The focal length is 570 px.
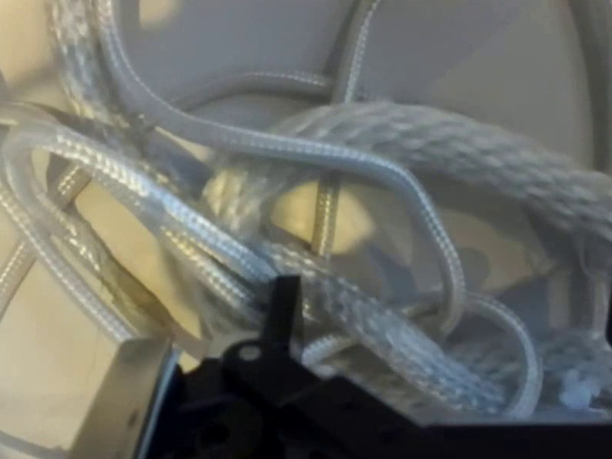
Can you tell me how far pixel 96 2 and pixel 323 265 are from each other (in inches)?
3.81

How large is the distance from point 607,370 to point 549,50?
4.03 inches

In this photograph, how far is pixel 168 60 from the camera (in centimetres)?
17.3

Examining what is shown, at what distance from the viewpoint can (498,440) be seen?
0.290ft

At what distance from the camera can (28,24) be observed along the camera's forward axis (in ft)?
0.567

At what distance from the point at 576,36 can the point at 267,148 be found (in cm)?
10.2

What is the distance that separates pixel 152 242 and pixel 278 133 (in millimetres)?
55

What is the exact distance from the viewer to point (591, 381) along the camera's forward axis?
0.172 m

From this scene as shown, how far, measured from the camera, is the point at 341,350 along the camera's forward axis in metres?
0.178

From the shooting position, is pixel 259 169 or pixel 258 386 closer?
pixel 258 386

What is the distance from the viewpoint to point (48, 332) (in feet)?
0.637

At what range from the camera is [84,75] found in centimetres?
16.4

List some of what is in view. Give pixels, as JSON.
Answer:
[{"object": "cable", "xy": [396, 335]}]

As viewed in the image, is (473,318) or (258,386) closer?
(258,386)

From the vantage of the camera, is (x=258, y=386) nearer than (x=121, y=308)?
Yes

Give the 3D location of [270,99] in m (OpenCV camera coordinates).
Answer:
(-0.011, -0.040, 0.176)

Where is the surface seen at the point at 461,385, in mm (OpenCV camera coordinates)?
(47, 47, 166)

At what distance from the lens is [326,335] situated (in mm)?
174
